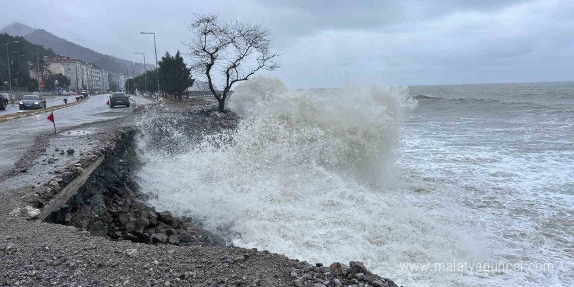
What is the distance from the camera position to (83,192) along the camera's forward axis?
23.0ft

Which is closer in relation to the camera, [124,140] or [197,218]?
[197,218]

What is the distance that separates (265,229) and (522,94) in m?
61.7

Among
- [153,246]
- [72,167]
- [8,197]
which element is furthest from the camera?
[72,167]

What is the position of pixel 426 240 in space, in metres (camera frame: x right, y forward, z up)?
(2.28, 6.27, -1.58)

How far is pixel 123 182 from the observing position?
875 cm

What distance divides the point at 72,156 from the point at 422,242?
734 centimetres

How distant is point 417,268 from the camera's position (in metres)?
5.33

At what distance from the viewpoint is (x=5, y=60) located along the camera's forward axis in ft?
237

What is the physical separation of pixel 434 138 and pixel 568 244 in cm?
1345

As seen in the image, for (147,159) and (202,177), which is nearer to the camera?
(202,177)

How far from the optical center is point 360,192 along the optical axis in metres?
8.84

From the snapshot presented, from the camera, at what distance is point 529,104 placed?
36.8 metres

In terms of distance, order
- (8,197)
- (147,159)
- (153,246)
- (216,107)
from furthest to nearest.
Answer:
(216,107) > (147,159) > (8,197) > (153,246)

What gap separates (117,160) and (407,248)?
7567mm

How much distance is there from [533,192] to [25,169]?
433 inches

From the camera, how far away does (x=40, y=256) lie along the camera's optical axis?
378 centimetres

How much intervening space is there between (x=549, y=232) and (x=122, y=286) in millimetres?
6873

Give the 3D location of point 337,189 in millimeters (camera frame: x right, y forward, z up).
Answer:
(1173, 8898, -1067)

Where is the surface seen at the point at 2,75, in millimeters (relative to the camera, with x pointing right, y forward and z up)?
(-51258, 69188, 12300)

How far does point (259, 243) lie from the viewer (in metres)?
6.10

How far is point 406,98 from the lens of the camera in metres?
12.7

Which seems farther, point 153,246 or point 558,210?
point 558,210
